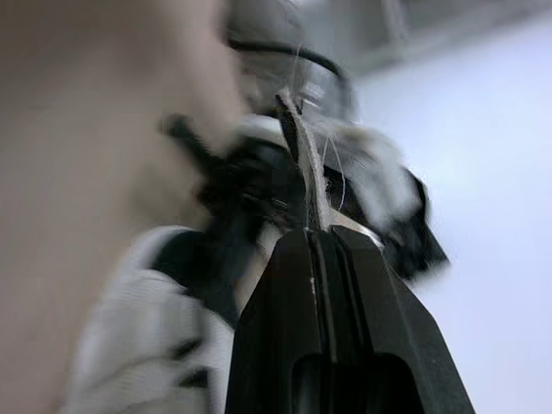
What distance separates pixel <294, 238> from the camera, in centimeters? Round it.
~8 cm
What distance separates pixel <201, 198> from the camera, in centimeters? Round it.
~22 cm
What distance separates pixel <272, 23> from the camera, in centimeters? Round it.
~21 cm
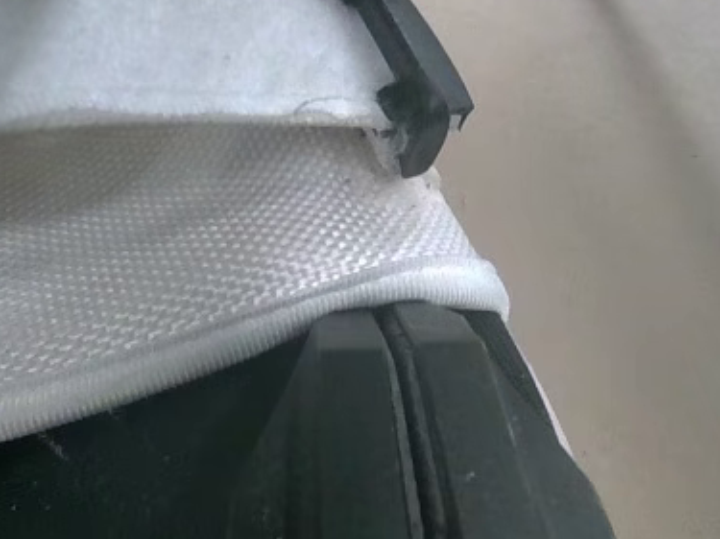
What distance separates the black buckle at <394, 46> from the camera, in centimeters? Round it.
~10 cm
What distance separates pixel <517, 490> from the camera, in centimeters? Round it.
~6 cm
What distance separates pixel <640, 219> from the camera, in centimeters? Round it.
~15 cm
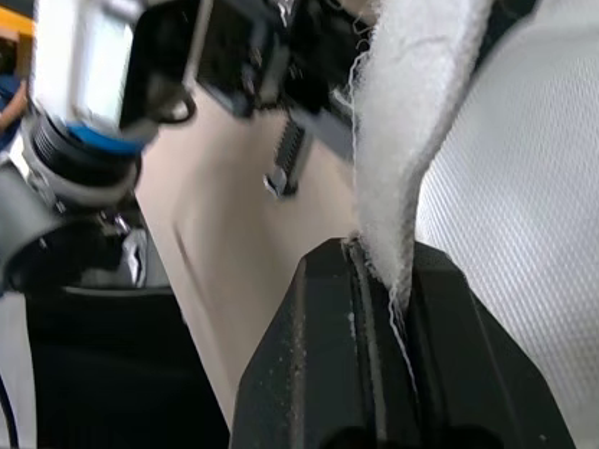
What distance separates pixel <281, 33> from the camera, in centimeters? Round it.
~18 cm
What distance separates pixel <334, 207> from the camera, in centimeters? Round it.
~24 cm
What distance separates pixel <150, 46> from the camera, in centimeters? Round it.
~16 cm
